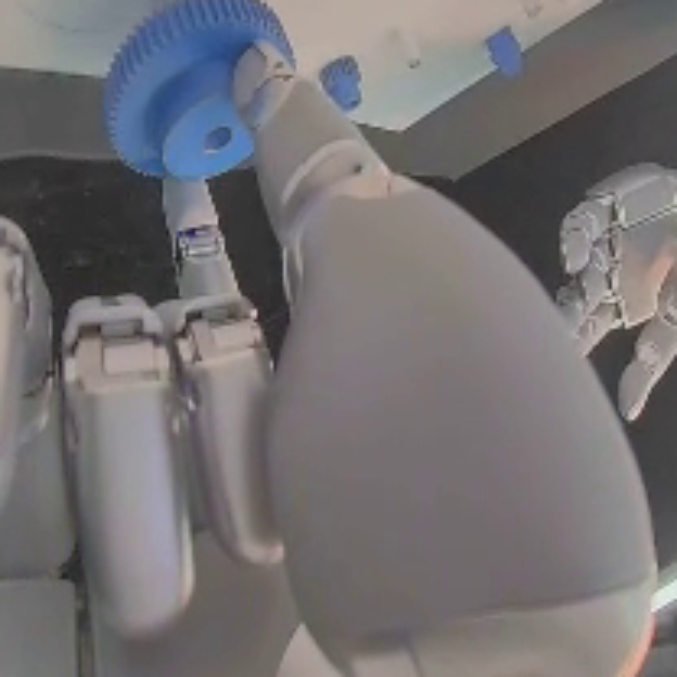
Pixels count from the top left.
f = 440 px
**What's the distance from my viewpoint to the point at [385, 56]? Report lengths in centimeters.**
~23.3 centimeters

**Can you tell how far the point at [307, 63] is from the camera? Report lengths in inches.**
~8.2 inches

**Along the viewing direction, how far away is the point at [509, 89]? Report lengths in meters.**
~0.383 meters

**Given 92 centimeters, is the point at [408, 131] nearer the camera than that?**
Yep

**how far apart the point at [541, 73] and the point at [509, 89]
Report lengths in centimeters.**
~3.7 centimeters

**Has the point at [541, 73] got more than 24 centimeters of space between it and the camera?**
Yep

